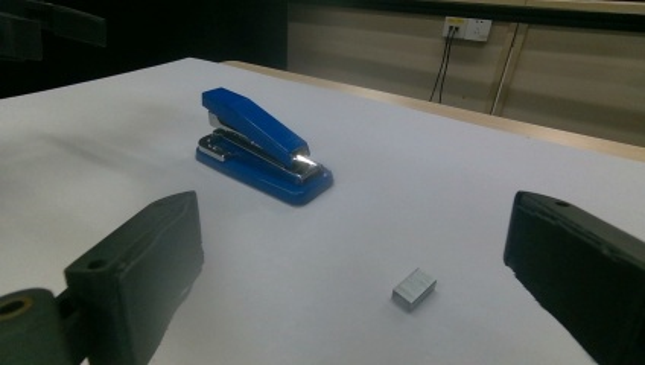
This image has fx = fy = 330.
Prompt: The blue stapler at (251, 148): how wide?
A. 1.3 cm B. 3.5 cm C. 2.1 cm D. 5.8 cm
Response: D

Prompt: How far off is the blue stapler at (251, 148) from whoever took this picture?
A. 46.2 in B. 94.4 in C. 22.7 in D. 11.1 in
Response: D

